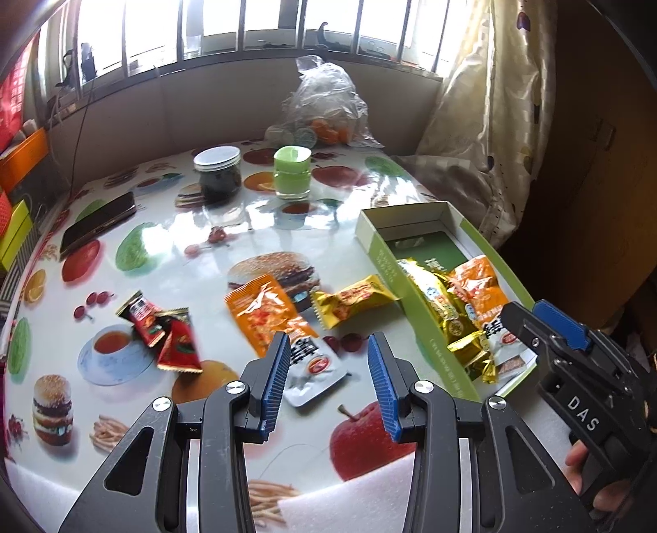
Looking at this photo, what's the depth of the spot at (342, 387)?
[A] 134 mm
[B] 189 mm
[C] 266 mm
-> B
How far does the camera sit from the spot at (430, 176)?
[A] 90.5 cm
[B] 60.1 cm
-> B
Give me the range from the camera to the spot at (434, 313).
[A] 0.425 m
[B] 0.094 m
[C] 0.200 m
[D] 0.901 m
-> C
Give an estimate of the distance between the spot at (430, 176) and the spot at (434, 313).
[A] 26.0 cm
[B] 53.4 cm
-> B
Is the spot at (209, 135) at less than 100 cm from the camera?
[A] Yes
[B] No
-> A
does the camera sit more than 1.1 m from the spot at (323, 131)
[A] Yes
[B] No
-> B
